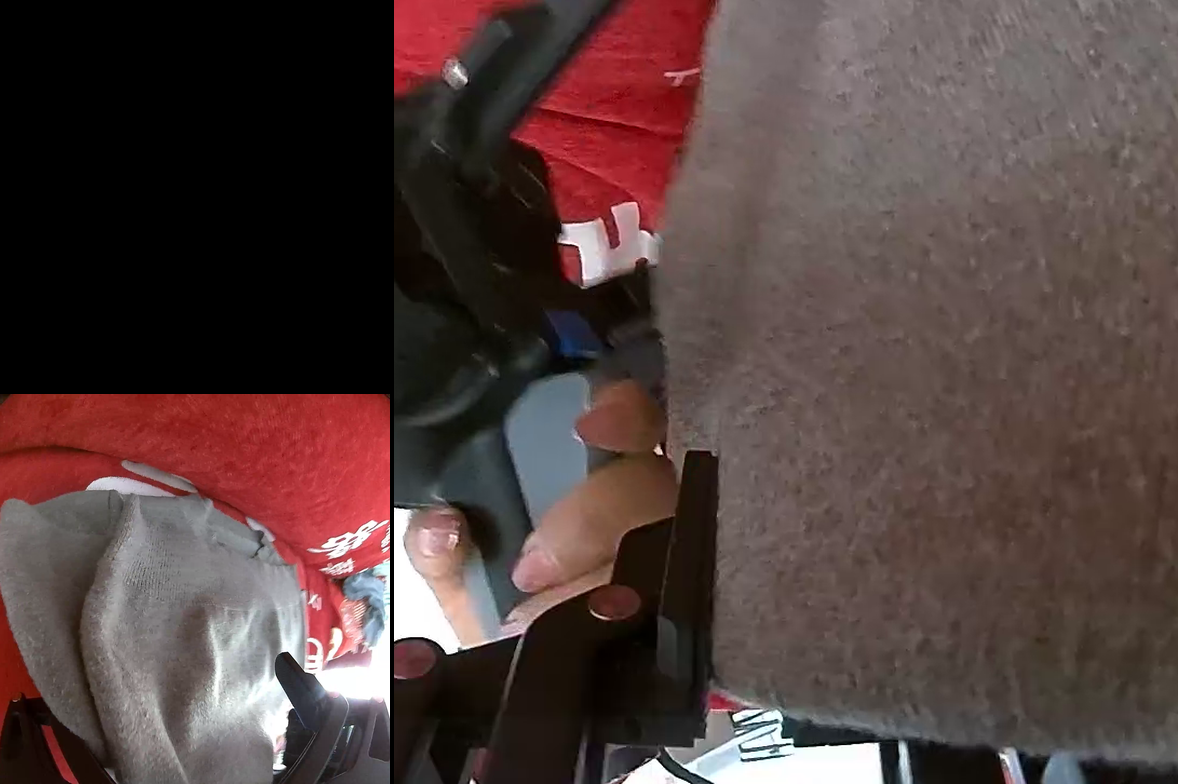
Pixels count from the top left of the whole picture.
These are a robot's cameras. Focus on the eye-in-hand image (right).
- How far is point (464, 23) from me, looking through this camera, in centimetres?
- It's roughly 27.1 cm from the lens.
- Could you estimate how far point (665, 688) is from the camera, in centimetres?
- Maybe 7.9 cm.
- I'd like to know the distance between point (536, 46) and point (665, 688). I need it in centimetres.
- Close to 10.4 cm.
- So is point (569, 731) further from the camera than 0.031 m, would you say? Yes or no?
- Yes
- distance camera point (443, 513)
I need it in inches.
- 5.9 in, roughly.
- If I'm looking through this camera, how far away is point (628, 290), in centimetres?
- I'd estimate 18.5 cm.
